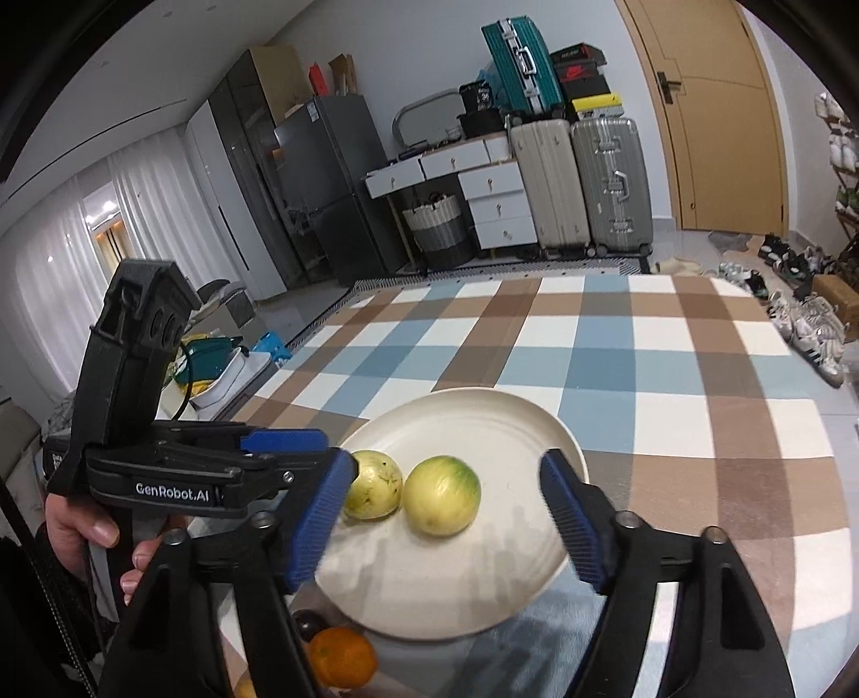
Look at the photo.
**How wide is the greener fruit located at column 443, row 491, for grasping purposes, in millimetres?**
roughly 46 mm

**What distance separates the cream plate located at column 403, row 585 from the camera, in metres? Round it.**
About 0.18 m from the camera.

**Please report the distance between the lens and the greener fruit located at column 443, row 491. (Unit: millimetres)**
I'd say 177 mm.

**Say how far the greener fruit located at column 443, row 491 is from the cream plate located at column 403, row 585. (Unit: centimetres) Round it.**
Looks like 7 cm.

